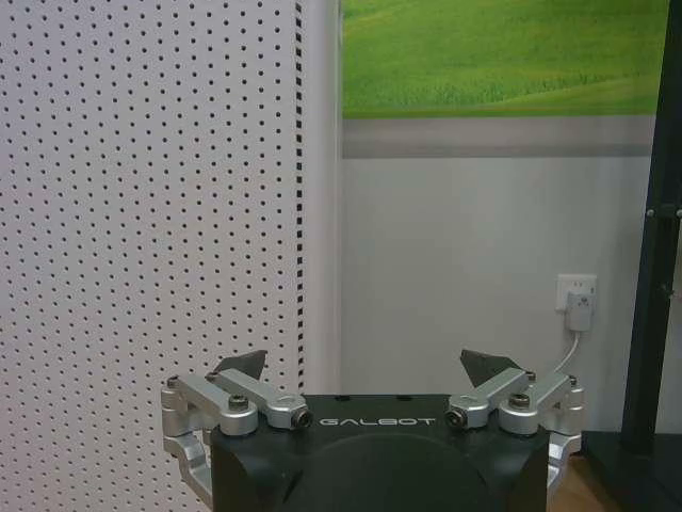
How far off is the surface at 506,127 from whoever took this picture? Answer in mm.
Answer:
899 millimetres
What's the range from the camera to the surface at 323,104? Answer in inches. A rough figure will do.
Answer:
18 inches
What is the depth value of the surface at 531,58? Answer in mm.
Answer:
873 millimetres
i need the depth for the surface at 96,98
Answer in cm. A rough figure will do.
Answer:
44 centimetres
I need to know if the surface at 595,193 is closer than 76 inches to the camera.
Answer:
yes
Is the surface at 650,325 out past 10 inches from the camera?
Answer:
yes
